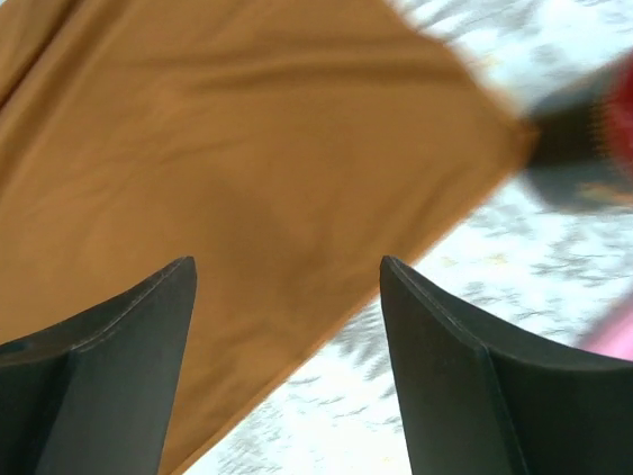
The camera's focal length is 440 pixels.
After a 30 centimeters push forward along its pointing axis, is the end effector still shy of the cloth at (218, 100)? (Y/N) N
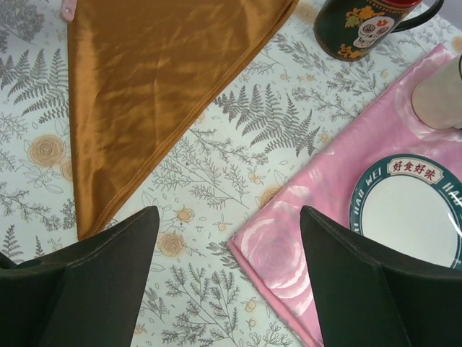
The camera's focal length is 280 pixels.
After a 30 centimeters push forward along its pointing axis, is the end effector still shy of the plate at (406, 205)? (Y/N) N
